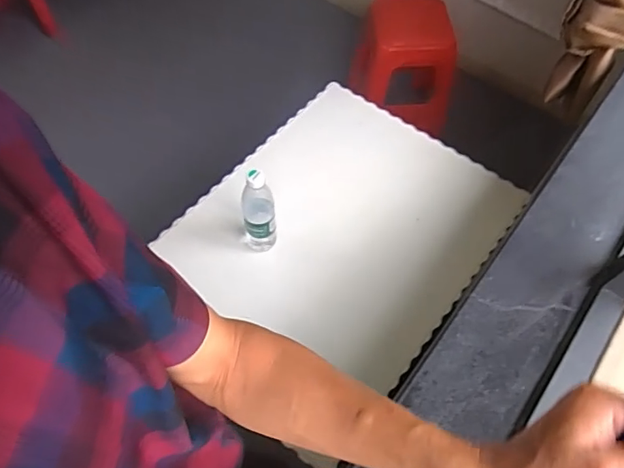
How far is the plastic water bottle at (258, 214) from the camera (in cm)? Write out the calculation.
Opposite edges: (254, 168), (261, 251)
Actual size ≈ 16.5 cm
Apparent size = √((261 − 254)² + (251 − 168)²) = 83 px
Focal length ≈ 490 px
Distance = focal length × actual size / apparent size = 490 × 16.5 / 83 = 97.4 cm
